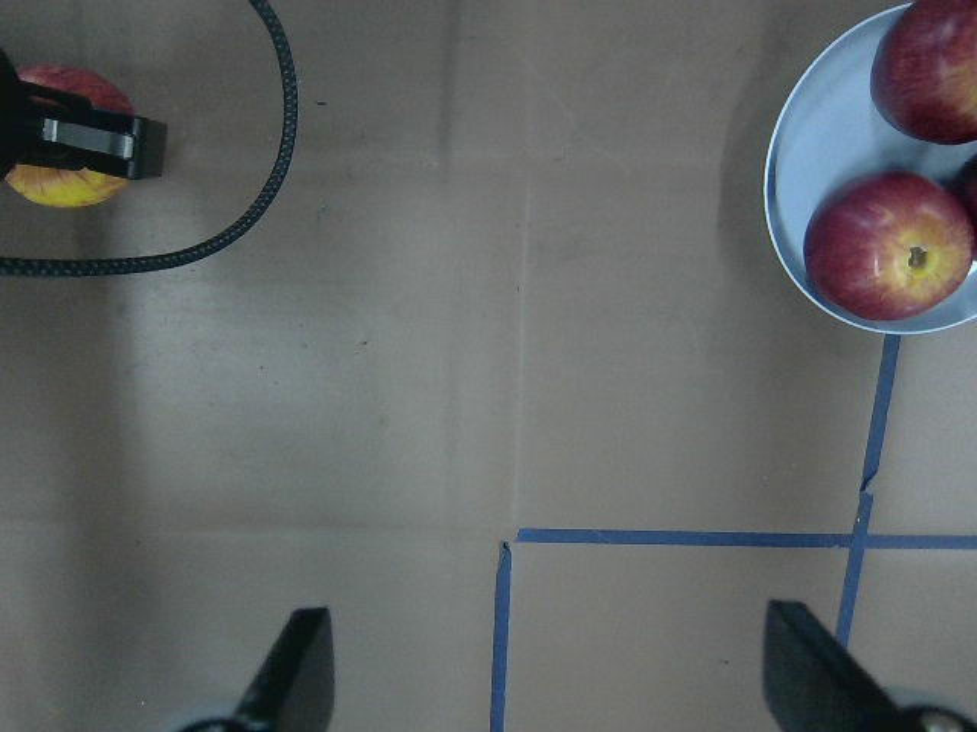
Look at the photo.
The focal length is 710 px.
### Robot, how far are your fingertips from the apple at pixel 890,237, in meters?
0.301 meters in a straight line.

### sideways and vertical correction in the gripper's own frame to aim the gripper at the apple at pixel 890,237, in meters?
Go 0.188 meters to the right and 0.103 meters up.

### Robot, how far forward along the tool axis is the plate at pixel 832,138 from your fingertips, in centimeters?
About 26.4 centimeters.

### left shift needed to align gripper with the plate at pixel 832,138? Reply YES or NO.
NO.

